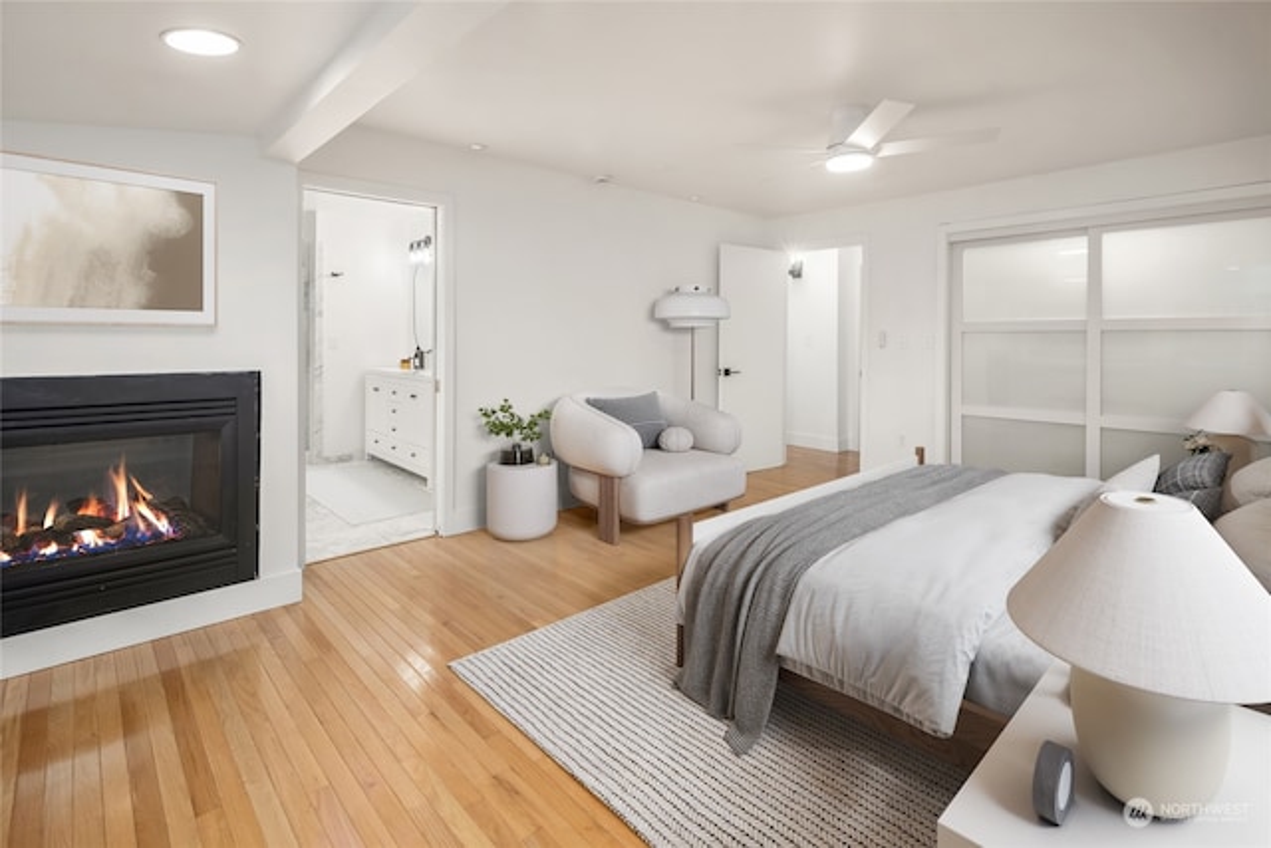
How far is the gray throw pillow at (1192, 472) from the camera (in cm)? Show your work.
Edge pixels: (1157, 478), (1227, 467)
Actual size ≈ 28.6 cm
Size in pixels = √((1227 - 1157)² + (478 - 467)²) = 71 px
Focal length ≈ 640 px
Depth = focal length × actual size / size in pixels = 640 × 28.6 / 71 = 257.8 cm
